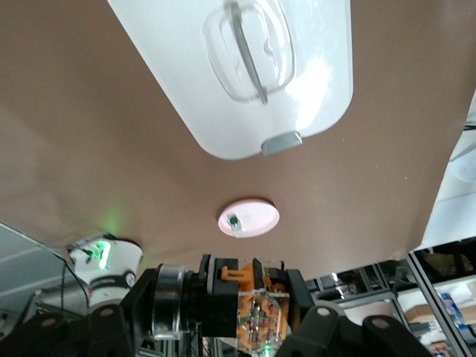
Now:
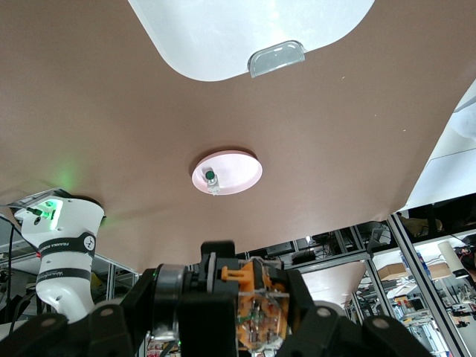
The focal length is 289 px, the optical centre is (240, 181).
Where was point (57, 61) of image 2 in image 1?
[120, 139]
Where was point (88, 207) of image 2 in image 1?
[129, 248]
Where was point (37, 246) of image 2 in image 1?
[88, 282]
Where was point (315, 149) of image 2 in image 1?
[326, 196]
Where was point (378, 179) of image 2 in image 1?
[388, 220]
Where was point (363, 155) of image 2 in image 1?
[370, 199]
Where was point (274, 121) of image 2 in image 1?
[287, 175]
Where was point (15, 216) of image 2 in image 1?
[70, 255]
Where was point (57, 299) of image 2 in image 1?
hidden
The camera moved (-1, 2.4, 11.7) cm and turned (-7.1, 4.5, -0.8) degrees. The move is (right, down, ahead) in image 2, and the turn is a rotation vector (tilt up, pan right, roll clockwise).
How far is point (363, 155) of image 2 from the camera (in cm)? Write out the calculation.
In image 1: (370, 199)
Lens distortion: small
With the camera's turn undone = (370, 199) rotated by (7.1, -4.5, 0.8) degrees = (344, 165)
Shift in x = 344 - 363 = -19 px
Pixels from centre = 344 - 240 = 104 px
Depth = (focal length * move right - pixels from centre * move ahead) / shift = (289 * (-1) - 104 * 11.7) / (-19) = (-289 - 1216.8) / (-19) = -1505.8 / (-19) = 79.3 cm
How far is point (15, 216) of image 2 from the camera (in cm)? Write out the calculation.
In image 1: (70, 255)
Lens distortion: small
With the camera's turn undone = (70, 255) rotated by (7.1, -4.5, 0.8) degrees = (42, 218)
Shift in x = 42 - 15 = 27 px
Pixels from centre = 42 - 240 = -198 px
Depth = (focal length * move right - pixels from centre * move ahead) / shift = (289 * (-1) - (-198) * 11.7) / 27 = (-289 - (-2316.6)) / 27 = 2027.6 / 27 = 75.1 cm
